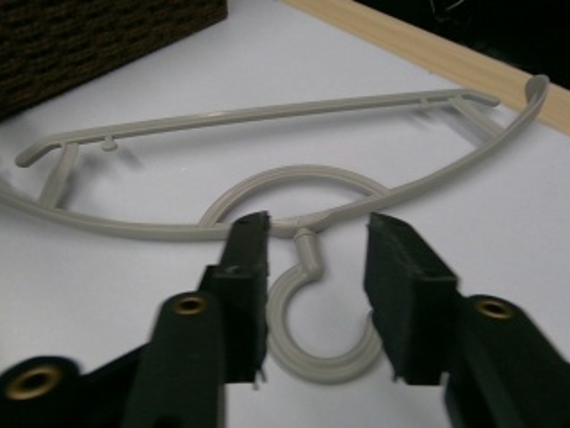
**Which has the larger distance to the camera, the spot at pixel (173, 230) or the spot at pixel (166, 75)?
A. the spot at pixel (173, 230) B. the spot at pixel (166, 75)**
B. the spot at pixel (166, 75)

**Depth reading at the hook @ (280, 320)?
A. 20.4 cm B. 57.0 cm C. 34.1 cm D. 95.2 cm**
A. 20.4 cm

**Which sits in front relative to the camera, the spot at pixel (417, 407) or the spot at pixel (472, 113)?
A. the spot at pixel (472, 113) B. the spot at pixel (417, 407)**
B. the spot at pixel (417, 407)

